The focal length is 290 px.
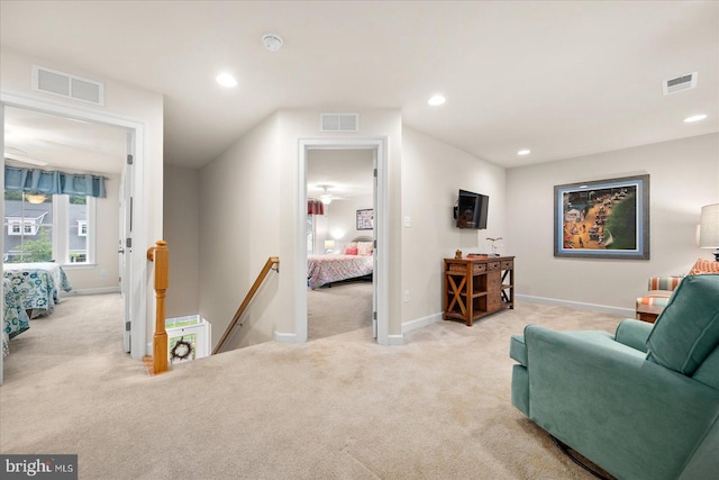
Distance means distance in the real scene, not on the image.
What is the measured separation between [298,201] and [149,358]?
191 cm

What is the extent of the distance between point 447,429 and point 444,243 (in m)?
2.75

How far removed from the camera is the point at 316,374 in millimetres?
2312

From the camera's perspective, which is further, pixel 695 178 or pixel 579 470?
pixel 695 178

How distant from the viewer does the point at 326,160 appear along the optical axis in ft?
15.6

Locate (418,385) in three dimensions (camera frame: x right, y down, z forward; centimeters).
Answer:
(43, 106, 216)

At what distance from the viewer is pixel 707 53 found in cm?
214

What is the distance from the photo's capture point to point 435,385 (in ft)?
7.10

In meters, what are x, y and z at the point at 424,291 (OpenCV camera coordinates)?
(0.82, 0.66, 3.76)

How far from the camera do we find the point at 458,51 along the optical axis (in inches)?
83.2

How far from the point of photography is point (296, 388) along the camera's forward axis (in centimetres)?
210

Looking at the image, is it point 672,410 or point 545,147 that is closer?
point 672,410

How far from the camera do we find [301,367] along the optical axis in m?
2.45

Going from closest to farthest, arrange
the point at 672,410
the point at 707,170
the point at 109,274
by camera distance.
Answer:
the point at 672,410 → the point at 707,170 → the point at 109,274

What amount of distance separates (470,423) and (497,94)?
2.71 m

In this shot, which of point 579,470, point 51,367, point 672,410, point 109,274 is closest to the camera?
point 672,410

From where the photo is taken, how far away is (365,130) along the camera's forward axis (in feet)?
9.96

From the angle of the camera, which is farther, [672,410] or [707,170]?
[707,170]

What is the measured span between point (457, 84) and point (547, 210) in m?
3.43

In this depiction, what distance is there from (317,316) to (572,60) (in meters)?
3.81

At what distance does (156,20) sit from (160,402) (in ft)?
7.91

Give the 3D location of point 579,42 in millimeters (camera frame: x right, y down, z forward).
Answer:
(1493, -1344, 2004)

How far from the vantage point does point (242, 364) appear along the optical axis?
2.47 meters
